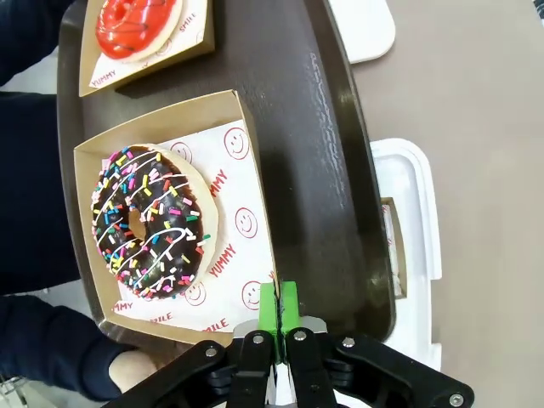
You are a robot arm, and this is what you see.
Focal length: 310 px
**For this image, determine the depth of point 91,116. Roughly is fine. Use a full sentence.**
The distance between the lens and point 91,116 is 27 centimetres.

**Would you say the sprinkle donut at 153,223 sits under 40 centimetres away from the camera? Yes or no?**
yes

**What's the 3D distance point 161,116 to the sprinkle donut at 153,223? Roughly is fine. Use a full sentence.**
Measured in 3D, the distance from point 161,116 to the sprinkle donut at 153,223 is 7 centimetres.

